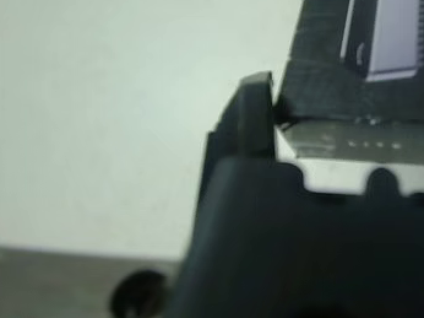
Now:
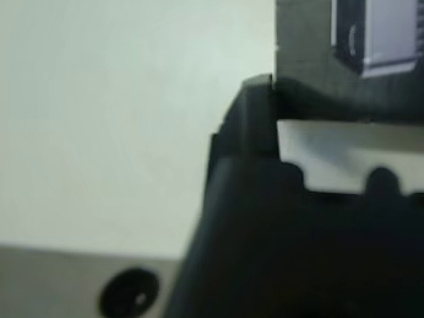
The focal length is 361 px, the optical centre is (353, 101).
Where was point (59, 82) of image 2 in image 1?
[164, 83]
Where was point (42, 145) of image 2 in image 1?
[144, 120]
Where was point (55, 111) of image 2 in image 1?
[159, 100]
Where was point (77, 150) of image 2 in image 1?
[170, 126]
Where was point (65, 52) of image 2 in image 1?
[172, 65]
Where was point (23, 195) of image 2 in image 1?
[124, 151]
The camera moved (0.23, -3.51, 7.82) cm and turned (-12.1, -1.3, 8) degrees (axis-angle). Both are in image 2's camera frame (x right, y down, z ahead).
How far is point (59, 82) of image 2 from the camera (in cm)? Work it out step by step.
Match in image 1: (164, 83)
Lens distortion: small
Without the rotation = (164, 83) rotated by (12.1, 1.3, -8) degrees = (164, 32)
Shift in x = 164 - 59 = 105 px
Pixels from centre = 164 - 353 = -189 px
Depth = (focal length * move right - pixels from centre * move ahead) / shift = (361 * 0.23 - (-189) * 7.82) / 105 = (83.03 - (-1477.98)) / 105 = 1561.01 / 105 = 14.9 cm
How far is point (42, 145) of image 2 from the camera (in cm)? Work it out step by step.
Match in image 1: (144, 120)
Lens distortion: small
Without the rotation = (144, 120) rotated by (12.1, 1.3, -8) degrees = (154, 72)
Shift in x = 154 - 42 = 112 px
Pixels from centre = 154 - 353 = -199 px
Depth = (focal length * move right - pixels from centre * move ahead) / shift = (361 * 0.23 - (-199) * 7.82) / 112 = (83.03 - (-1556.18)) / 112 = 1639.21 / 112 = 14.6 cm
